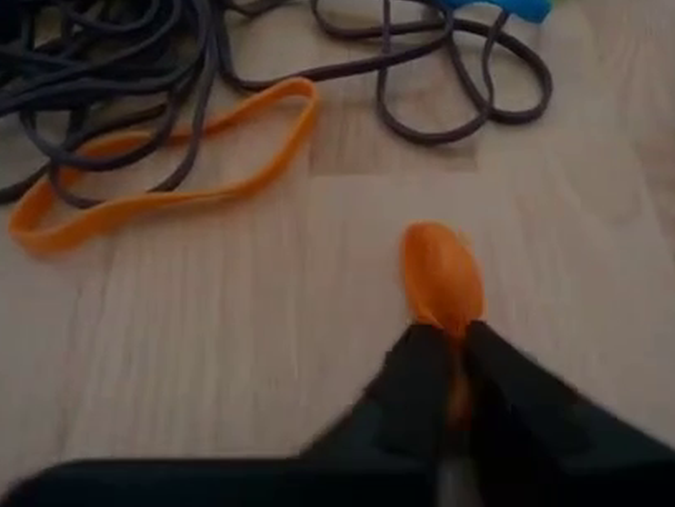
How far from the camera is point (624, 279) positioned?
0.11m

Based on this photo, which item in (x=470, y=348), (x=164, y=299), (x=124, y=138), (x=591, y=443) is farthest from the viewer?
(x=124, y=138)

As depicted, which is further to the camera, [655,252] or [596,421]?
[655,252]

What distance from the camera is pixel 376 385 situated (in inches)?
3.07

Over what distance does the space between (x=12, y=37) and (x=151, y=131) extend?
0.169 ft

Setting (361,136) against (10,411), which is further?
(361,136)

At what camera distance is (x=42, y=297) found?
11.9 centimetres

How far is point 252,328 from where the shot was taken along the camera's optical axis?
111mm

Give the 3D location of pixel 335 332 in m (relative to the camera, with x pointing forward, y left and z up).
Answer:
(0.109, 0.000, -0.016)

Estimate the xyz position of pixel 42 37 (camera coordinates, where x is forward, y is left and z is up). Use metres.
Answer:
(0.157, 0.080, 0.059)

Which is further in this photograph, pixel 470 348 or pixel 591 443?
pixel 470 348

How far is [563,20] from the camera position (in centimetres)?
15.4

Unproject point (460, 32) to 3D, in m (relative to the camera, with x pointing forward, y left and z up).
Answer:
(0.153, -0.036, 0.065)

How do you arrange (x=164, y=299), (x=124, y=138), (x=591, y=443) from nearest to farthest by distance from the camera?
(x=591, y=443) → (x=164, y=299) → (x=124, y=138)

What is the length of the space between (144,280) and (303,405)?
1.74 inches

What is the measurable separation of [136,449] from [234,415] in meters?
0.02

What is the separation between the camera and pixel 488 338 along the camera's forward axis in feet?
0.32

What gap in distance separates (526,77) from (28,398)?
0.14 meters

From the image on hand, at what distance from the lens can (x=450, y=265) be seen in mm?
111

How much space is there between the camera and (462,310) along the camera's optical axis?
10.6cm

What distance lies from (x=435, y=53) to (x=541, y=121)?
0.04 metres

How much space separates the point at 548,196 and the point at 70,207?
0.11 meters

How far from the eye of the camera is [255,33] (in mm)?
159
